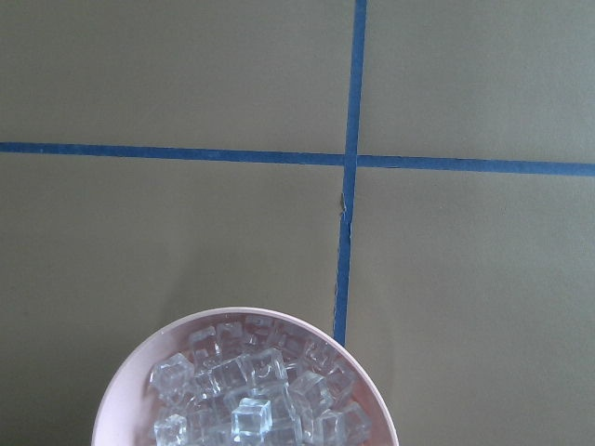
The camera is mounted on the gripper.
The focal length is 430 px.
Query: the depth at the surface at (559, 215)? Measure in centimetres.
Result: ~34.9 cm
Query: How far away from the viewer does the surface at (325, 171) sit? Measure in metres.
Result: ~0.373 m
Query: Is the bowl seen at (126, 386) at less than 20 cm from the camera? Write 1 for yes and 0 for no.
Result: 0
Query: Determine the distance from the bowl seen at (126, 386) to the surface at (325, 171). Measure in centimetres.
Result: ~22.7 cm
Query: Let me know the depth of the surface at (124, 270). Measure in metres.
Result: ~0.393 m
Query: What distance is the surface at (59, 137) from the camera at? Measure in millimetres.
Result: ~406 mm
